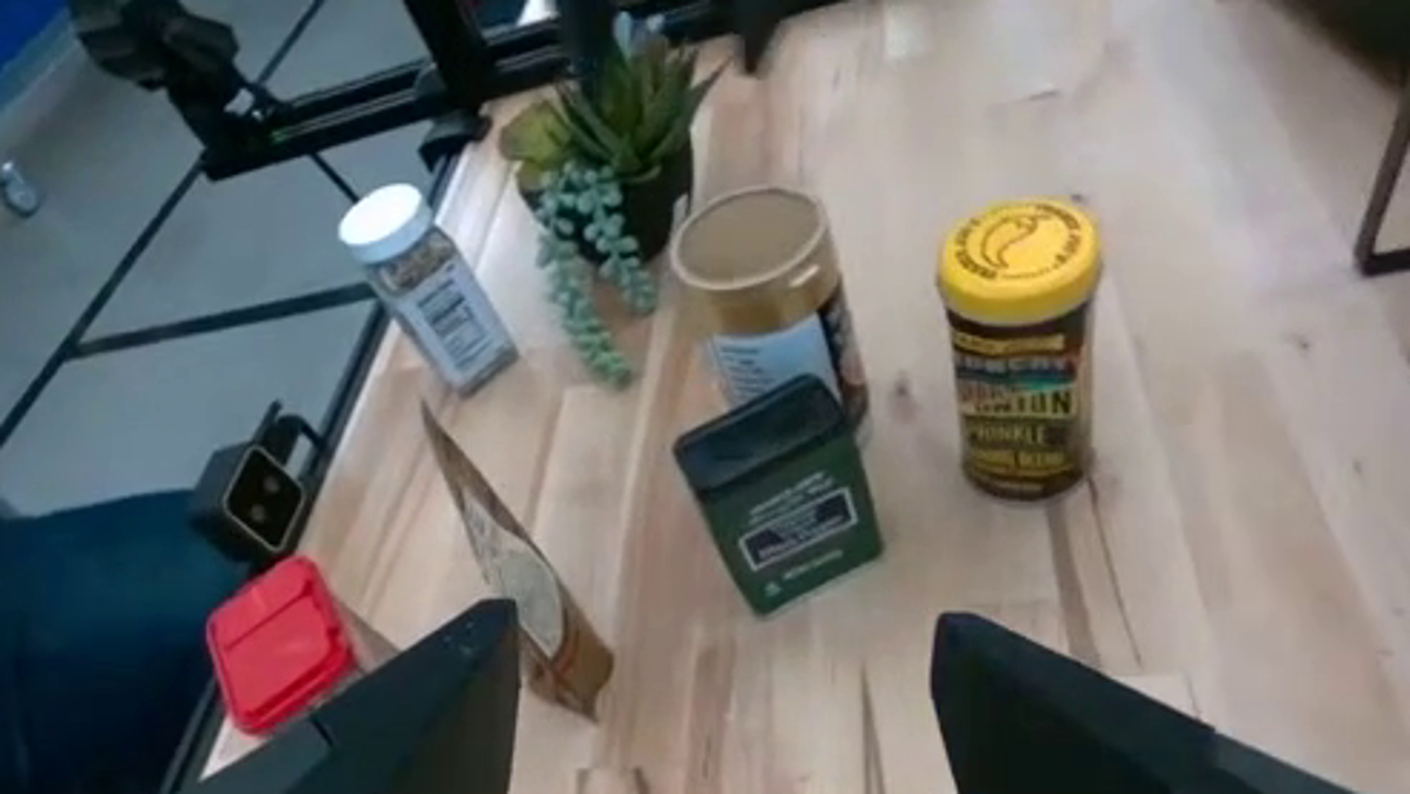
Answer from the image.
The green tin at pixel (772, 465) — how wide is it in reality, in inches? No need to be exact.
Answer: 2 inches
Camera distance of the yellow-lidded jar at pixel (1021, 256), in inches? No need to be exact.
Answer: I'd say 11 inches.
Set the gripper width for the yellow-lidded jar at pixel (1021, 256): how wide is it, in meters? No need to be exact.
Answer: About 0.04 meters, judging by the image.
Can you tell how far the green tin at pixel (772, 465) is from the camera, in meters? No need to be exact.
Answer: 0.31 meters from the camera.
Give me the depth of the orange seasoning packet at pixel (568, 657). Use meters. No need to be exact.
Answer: Approximately 0.34 meters.
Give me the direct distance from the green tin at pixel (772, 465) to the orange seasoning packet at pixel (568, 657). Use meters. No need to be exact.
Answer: Somewhere around 0.10 meters.
